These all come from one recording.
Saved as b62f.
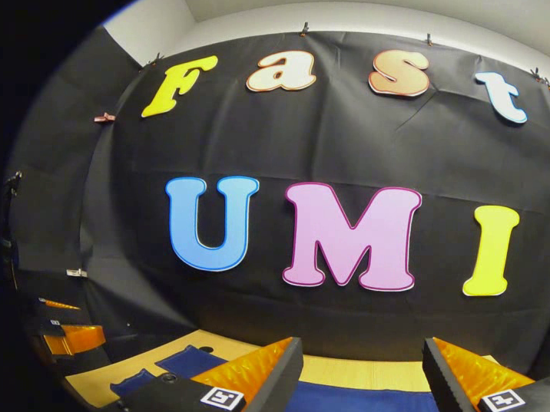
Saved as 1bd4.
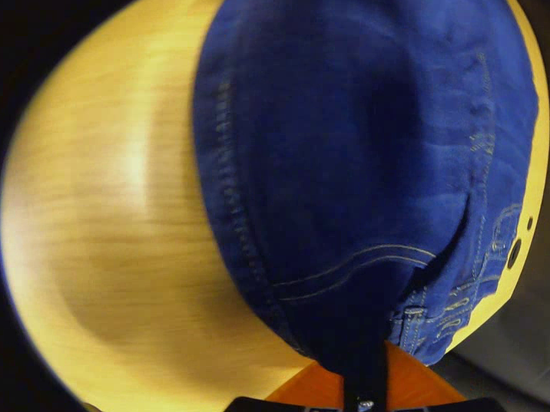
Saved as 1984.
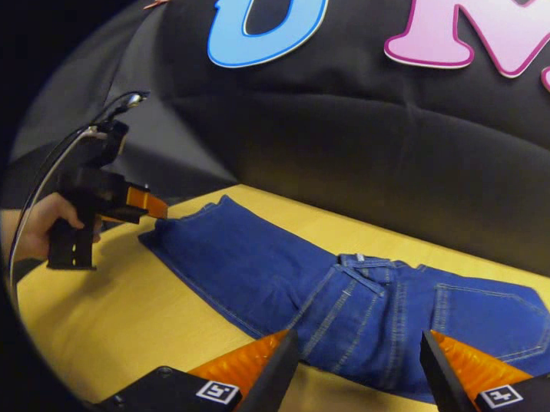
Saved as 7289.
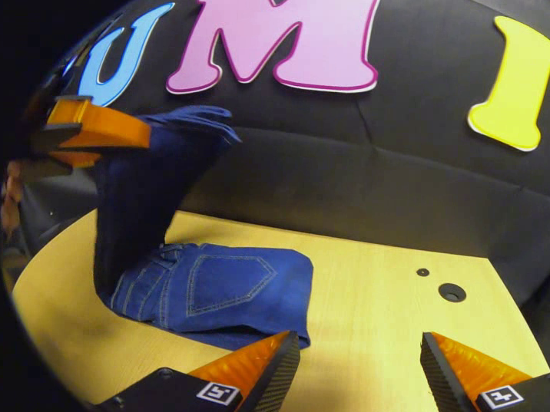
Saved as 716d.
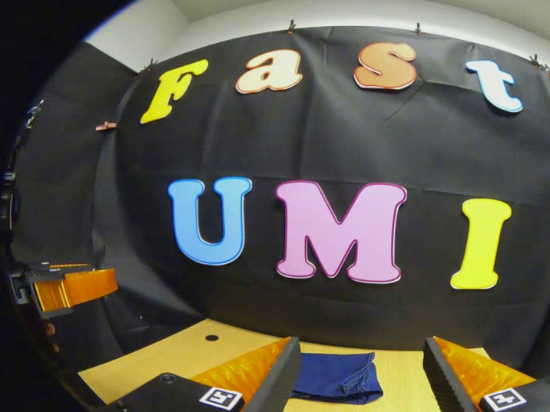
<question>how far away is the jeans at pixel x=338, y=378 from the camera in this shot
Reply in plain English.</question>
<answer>Approximately 484 millimetres.</answer>
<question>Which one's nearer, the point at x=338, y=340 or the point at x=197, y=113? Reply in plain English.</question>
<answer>That's the point at x=338, y=340.</answer>
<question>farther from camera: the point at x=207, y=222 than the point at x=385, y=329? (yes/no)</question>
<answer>Yes.</answer>
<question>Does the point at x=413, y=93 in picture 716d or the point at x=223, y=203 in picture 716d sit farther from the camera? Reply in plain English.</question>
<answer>The point at x=223, y=203 in picture 716d.</answer>
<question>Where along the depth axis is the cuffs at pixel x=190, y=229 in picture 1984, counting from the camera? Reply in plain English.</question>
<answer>The camera is 435 millimetres from the cuffs at pixel x=190, y=229 in picture 1984.</answer>
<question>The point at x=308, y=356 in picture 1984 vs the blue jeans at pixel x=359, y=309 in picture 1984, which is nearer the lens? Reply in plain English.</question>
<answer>The point at x=308, y=356 in picture 1984.</answer>
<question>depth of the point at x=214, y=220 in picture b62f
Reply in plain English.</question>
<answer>Approximately 738 millimetres.</answer>
